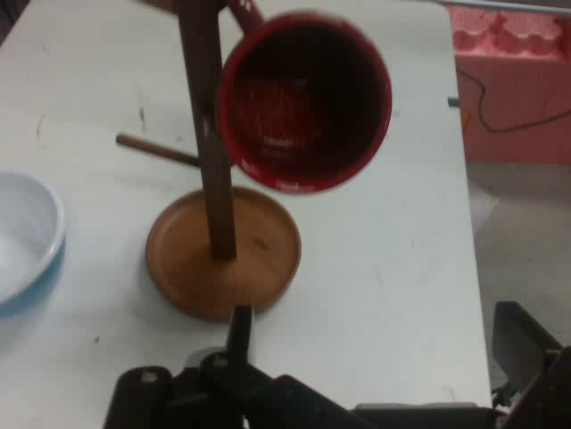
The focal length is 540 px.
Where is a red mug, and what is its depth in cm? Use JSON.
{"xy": [304, 96], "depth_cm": 38.1}
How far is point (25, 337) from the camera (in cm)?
48.2
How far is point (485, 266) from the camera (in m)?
1.210
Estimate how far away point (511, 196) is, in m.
1.322
